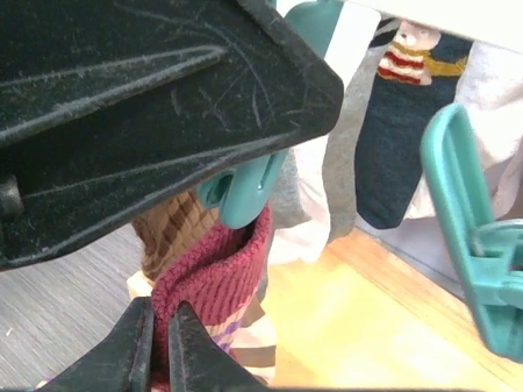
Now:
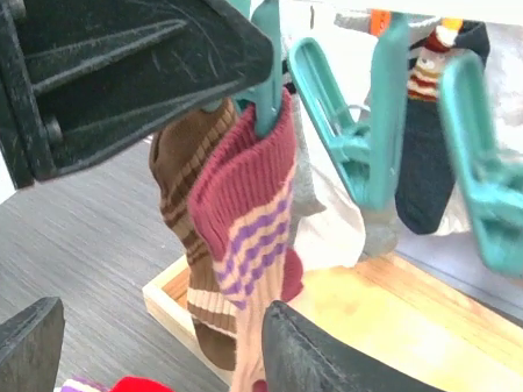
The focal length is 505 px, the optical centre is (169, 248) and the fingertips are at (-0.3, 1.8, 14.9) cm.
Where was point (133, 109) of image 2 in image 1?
[135, 166]
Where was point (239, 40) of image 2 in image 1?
[299, 78]
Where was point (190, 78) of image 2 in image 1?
[221, 127]
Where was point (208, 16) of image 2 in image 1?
[258, 44]
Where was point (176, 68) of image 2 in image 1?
[203, 112]
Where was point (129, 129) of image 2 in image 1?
[127, 198]
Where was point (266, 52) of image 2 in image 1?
[334, 98]
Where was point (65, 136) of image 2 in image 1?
[28, 203]
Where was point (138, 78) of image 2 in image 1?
[147, 123]
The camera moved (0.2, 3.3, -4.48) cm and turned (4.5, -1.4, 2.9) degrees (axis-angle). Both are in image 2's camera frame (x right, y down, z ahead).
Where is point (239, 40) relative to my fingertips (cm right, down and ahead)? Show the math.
Same point in image 1: (299, 78)
Lens distortion: small
With the camera's turn undone = (299, 78) rotated by (-4.5, 1.4, -2.9) degrees = (301, 114)
Parallax in y = 114 - 40 = 74 px
Pixels from centre = 114 - 248 = -134 px
Depth = (focal length * move down - pixels from centre * move ahead) / parallax = (505 * 3.3 - (-134) * (-4.48)) / 74 = (1666.5 - 600.32) / 74 = 1066.18 / 74 = 14.4 cm
Right of the camera = (x - centre x) * depth / focal length = (239 - 169) * 14.4 / 505 = 2.0 cm
Down from the camera = (y - centre y) * depth / focal length = (40 - 248) * 14.4 / 505 = -5.9 cm
Offset = (right, down, depth) - fingertips = (2.0, -5.9, 14.4) - (-0.3, 1.8, 14.9) = (2.3, -7.7, -0.5) cm
Between the fingers? no
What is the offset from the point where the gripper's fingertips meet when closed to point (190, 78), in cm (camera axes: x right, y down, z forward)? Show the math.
Same point in image 1: (221, 127)
Lens distortion: small
With the camera's turn undone = (221, 127) rotated by (-4.5, 1.4, -2.9) degrees = (227, 165)
Parallax in y = 165 - 78 = 87 px
Pixels from centre = 165 - 248 = -83 px
Depth = (focal length * move down - pixels from centre * move ahead) / parallax = (505 * 3.3 - (-83) * (-4.48)) / 87 = (1666.5 - 371.84) / 87 = 1294.66 / 87 = 14.9 cm
Right of the camera = (x - centre x) * depth / focal length = (190 - 169) * 14.9 / 505 = 0.6 cm
Down from the camera = (y - centre y) * depth / focal length = (78 - 248) * 14.9 / 505 = -5.0 cm
Offset = (right, down, depth) - fingertips = (0.6, -5.0, 14.9) - (-0.3, 1.8, 14.9) = (0.9, -6.8, 0.0) cm
Between the fingers? no
